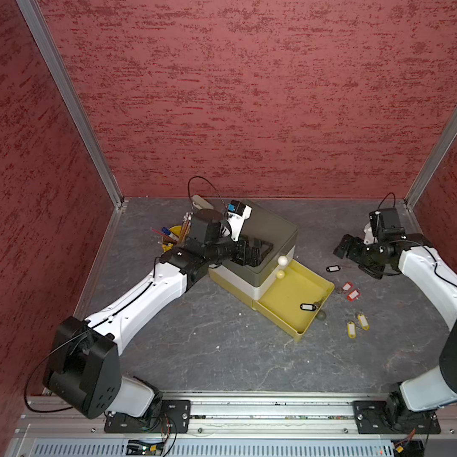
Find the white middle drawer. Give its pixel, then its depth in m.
(233, 276), 0.851 m
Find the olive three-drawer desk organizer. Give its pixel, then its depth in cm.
(249, 283), 82.9 cm
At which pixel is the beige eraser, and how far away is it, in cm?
(197, 201), 118.4 cm
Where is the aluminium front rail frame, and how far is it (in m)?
(223, 427), 0.744 m
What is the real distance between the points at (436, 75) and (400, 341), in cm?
78.0
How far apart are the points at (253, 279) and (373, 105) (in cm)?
66.0
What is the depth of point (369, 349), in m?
0.870
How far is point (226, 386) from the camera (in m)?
0.802
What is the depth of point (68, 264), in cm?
94.5
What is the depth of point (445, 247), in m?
1.062
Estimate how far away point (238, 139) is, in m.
1.057
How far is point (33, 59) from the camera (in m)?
0.790
